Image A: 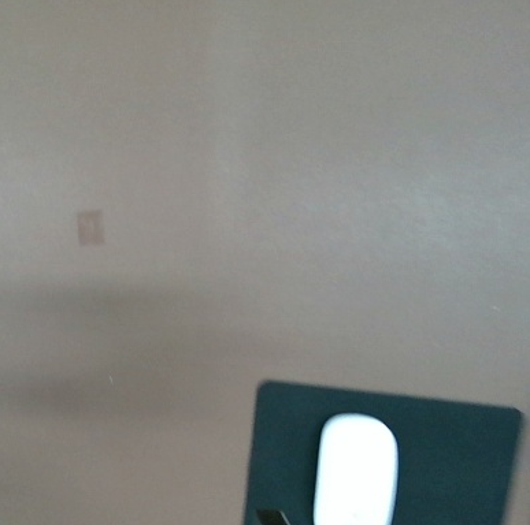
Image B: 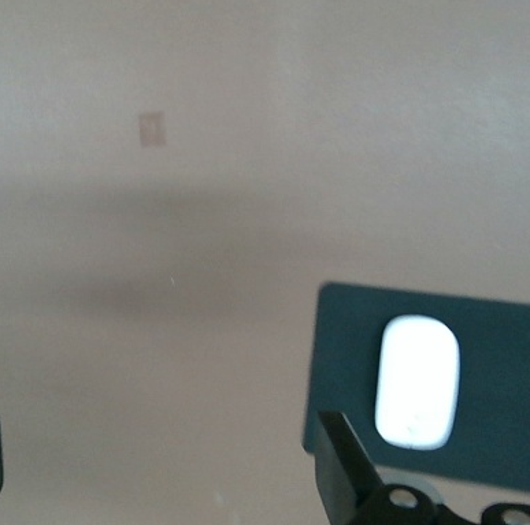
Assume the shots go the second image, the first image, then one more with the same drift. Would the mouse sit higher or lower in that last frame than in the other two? lower
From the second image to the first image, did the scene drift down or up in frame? down
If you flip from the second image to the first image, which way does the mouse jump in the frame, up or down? down
